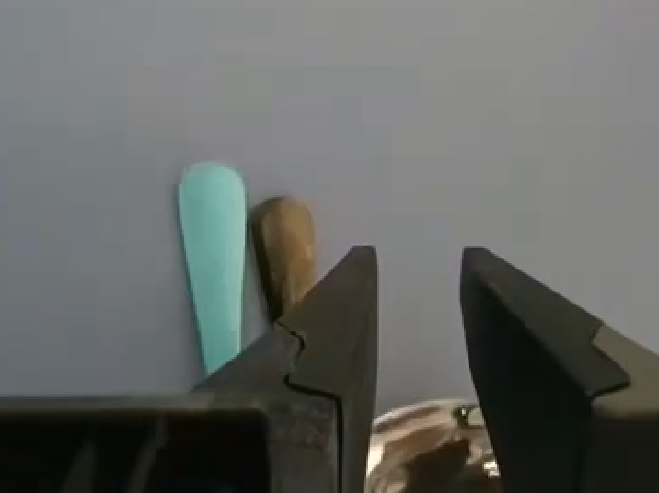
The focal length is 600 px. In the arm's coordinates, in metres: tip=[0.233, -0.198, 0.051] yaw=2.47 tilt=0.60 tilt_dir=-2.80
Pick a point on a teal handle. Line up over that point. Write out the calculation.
Teal handle: pixel (212, 205)
Where the gripper would land: (325, 268)
Gap right in the picture: about -0.032 m
Gap up in the picture: about 0.016 m
Picture right, in the arm's axes = (cos(yaw), sin(yaw)) = (cos(2.47), sin(2.47)) = (-0.783, 0.622)
Picture up, in the arm's axes = (-sin(yaw), cos(yaw)) = (-0.622, -0.783)
Move = gap right * picture right + gap up * picture up = -0.032 * (-0.783, 0.622) + 0.016 * (-0.622, -0.783) = (0.015, -0.032) m
Target = tip + move = (0.233, -0.198) + (0.015, -0.032) = (0.248, -0.230) m
Distance to move = sqrt(0.015^2 + (-0.032)^2) = 0.035 m
Lined up before the move (within 0.02 m)? 0.035 >= 0.02, so no
